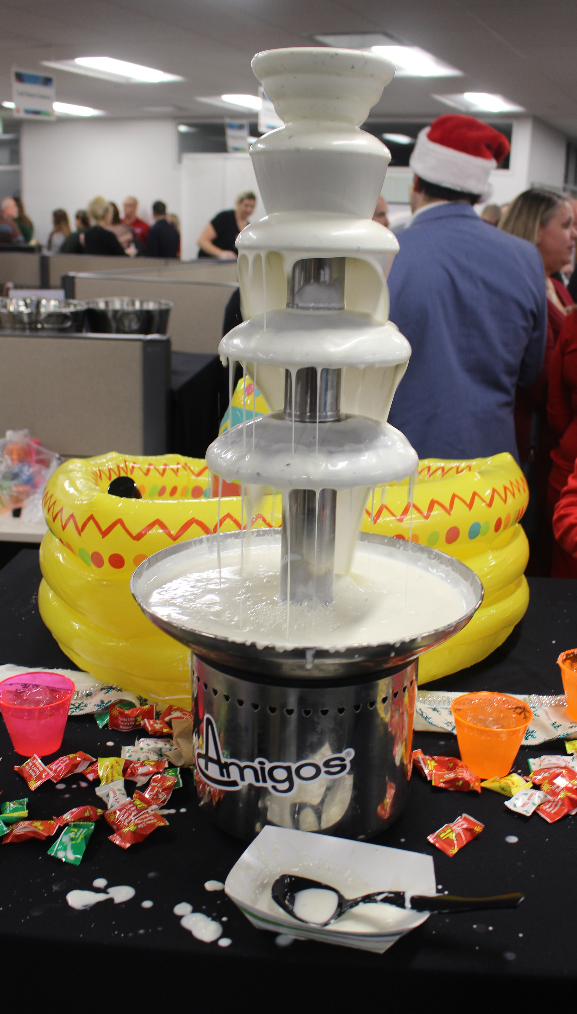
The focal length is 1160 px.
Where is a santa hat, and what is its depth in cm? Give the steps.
Position in the image: (458, 154)
Edge pixels: (413, 151), (504, 156)
Size in pixels = √((504 − 413)² + (156 − 151)²) = 91 px
Physical size ≈ 20.2 cm
Depth = focal length × physical size ÷ size in pixels = 1160 × 20.2 ÷ 91 = 257.5 cm
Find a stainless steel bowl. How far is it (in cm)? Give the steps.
Position in the image: (309, 653)
Edge pixels: (139, 604), (471, 616)
Size in pixels = √((471 − 139)² + (616 − 604)²) = 332 px
Physical size ≈ 34.2 cm
Depth = focal length × physical size ÷ size in pixels = 1160 × 34.2 ÷ 332 = 119.5 cm
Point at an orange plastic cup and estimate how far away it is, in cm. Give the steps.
Position in the image: (490, 731)
Edge pixels: (486, 777), (493, 694)
Size in pixels = √((493 − 486)² + (777 − 694)²) = 83 px
Physical size ≈ 10.1 cm
Depth = focal length × physical size ÷ size in pixels = 1160 × 10.1 ÷ 83 = 141.2 cm
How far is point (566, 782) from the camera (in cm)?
137.7
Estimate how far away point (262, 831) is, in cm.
122.9
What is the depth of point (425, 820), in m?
1.326
